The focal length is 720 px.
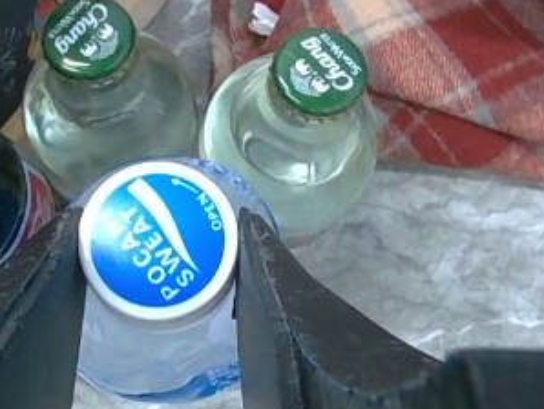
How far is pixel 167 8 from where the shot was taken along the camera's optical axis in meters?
0.38

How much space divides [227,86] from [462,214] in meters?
0.17

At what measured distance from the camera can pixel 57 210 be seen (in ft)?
0.78

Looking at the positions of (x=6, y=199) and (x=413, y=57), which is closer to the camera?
(x=6, y=199)

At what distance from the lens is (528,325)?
367 millimetres

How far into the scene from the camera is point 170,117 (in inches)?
9.38

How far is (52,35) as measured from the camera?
194mm

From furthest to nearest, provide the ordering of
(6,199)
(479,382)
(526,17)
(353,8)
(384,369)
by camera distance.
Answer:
(526,17) > (353,8) > (6,199) > (384,369) > (479,382)

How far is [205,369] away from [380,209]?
8.60 inches

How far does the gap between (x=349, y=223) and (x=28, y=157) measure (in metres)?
0.19

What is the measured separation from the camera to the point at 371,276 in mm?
363

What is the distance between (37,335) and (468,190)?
1.017 ft

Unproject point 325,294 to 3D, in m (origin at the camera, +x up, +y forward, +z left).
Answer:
(-0.012, 0.102, -0.007)

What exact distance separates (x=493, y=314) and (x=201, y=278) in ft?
0.87

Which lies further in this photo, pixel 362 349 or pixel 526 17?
pixel 526 17

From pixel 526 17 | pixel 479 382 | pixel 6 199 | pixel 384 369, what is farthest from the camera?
pixel 526 17

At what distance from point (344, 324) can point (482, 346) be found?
290 millimetres

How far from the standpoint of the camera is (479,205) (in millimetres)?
377

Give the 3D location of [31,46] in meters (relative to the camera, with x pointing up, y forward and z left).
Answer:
(0.067, 0.291, 0.102)

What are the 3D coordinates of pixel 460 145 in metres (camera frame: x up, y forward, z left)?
(0.030, 0.361, -0.091)

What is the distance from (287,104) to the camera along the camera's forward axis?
20.1cm

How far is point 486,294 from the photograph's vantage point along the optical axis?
0.37 meters
